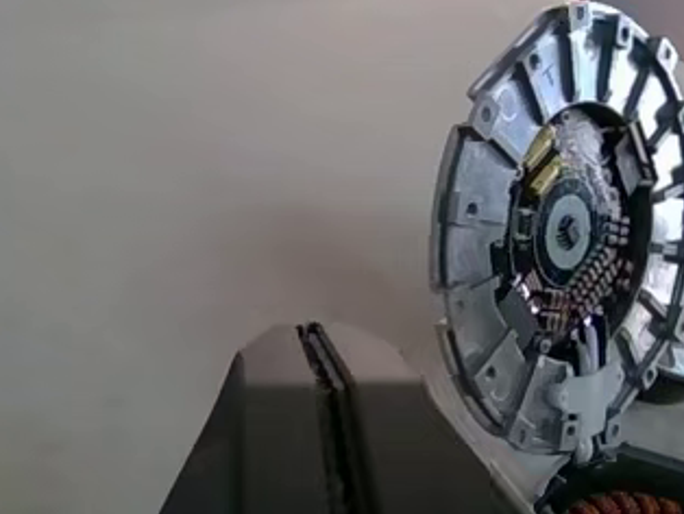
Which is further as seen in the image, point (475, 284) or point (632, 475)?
point (632, 475)

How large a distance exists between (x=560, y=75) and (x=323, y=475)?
0.139 meters

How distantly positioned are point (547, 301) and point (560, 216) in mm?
19

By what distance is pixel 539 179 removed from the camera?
188 mm

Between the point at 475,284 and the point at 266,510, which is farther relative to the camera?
the point at 475,284

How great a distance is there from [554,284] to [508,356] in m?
0.025

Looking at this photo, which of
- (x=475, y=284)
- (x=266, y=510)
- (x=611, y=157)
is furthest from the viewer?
(x=611, y=157)

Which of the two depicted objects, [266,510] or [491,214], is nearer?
[266,510]

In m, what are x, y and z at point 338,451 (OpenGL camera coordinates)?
(0.000, -0.016, -0.071)

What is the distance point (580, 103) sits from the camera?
0.195 m

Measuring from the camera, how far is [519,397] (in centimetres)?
18.4

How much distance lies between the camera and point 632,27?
0.652 ft

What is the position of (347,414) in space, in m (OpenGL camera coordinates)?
(0.000, -0.013, -0.073)

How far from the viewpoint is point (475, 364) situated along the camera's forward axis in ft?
0.564

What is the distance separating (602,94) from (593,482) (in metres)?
0.088

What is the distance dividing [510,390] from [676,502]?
6.4 centimetres

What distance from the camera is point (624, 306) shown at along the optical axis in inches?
8.42

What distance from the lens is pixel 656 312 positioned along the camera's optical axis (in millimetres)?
219

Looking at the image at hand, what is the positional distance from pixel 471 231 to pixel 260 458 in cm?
10.8

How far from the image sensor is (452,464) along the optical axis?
0.070m

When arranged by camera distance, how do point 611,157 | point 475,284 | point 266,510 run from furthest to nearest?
point 611,157, point 475,284, point 266,510

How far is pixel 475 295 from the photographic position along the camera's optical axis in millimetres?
172

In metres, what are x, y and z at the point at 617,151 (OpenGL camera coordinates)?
(0.062, 0.024, -0.208)
